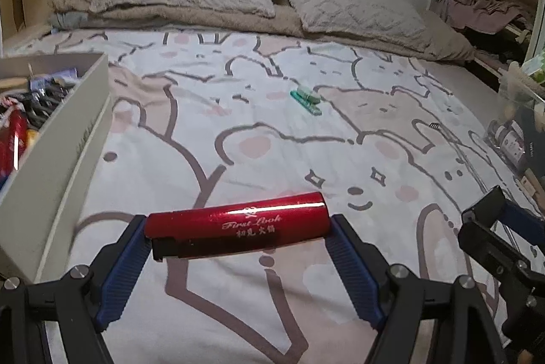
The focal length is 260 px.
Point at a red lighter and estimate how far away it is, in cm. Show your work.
Position in the image: (271, 223)
Endpoints: (234, 205), (240, 252)
Apparent size = sqrt((240 - 234)^2 + (252 - 205)^2) = 47 px
True size: about 2.0 cm
Distance = focal length * true size / apparent size = 260 * 2.0 / 47 = 11.1 cm
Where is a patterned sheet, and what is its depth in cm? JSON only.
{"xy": [263, 330], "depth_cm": 16.6}
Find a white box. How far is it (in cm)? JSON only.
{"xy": [26, 236], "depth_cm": 12.8}
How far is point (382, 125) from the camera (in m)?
0.44
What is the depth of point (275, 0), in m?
0.97
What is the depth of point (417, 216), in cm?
26.6
